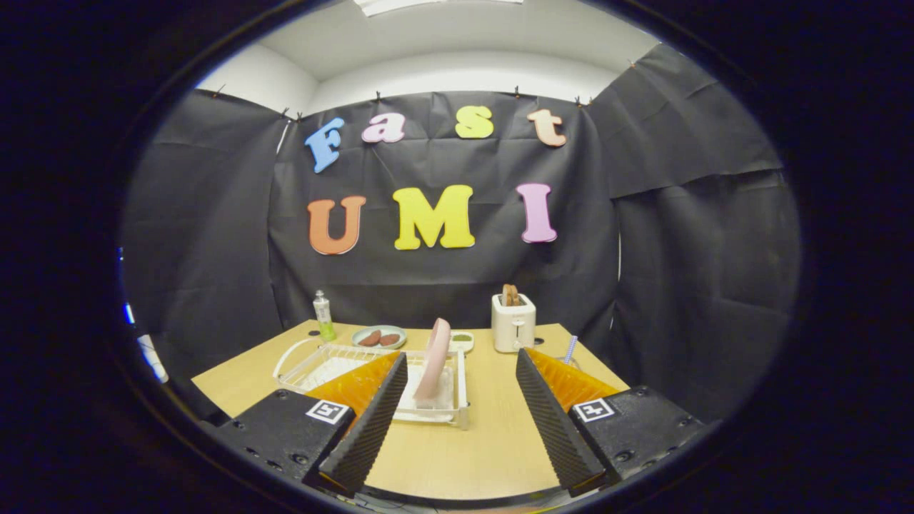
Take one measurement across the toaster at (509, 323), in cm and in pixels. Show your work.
Actual size ≈ 13.1 cm
Opposite edges: (491, 323), (535, 323)
Size in pixels = 535 - 491 = 44 px
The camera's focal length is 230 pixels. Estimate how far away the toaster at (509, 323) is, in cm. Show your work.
Distance from the camera = focal length × actual size / size in pixels = 230 × 13.1 / 44 = 68.5 cm
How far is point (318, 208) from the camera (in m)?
0.915
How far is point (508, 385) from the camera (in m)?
0.472
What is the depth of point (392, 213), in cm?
95.2
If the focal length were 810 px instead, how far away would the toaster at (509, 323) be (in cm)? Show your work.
Distance from the camera = focal length × actual size / size in pixels = 810 × 13.1 / 44 = 241.2 cm
